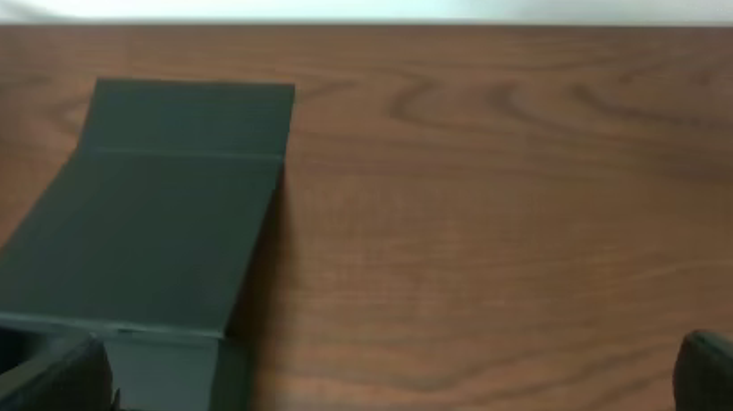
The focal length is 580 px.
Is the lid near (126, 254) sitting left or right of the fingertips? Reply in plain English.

To reach the lid near (126, 254), the hand has to go left.

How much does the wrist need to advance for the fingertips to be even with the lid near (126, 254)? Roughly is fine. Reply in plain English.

In the gripper's forward direction, the gap from the tips to the lid near (126, 254) measures 30 cm.

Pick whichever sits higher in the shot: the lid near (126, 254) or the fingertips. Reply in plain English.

In the shot, the lid near (126, 254) appears higher than the fingertips.

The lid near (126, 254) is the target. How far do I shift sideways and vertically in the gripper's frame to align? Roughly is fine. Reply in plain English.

The sideways and vertical offset from the gripper's axis to the lid near (126, 254) is 20 cm left and 18 cm down.

